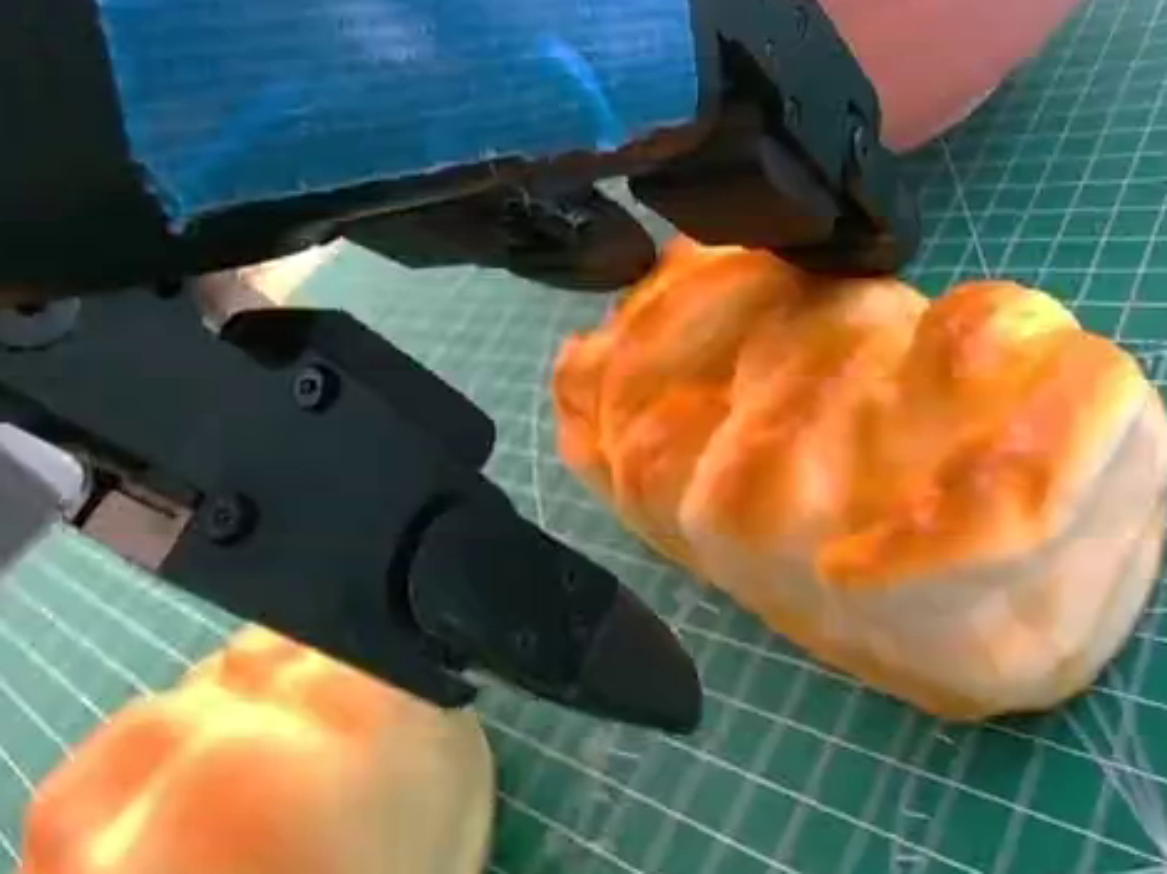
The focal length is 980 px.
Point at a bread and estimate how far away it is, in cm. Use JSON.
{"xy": [897, 477], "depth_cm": 12.6}
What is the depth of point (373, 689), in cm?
15.4
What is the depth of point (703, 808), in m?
0.148
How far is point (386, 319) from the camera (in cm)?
33.5
